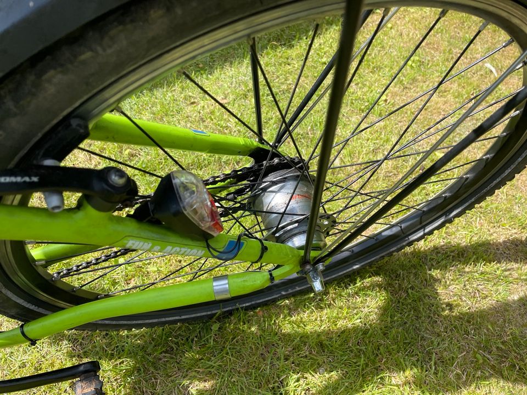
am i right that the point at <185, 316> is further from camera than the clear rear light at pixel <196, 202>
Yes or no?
yes

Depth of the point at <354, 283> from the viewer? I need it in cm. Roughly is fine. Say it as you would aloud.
ninety-nine centimetres

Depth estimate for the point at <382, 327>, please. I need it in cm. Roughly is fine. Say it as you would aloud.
ninety-four centimetres

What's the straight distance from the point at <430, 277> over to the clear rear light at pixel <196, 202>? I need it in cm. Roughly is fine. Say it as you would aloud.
forty-five centimetres

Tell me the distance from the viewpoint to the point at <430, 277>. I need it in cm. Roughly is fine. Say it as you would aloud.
ninety-nine centimetres

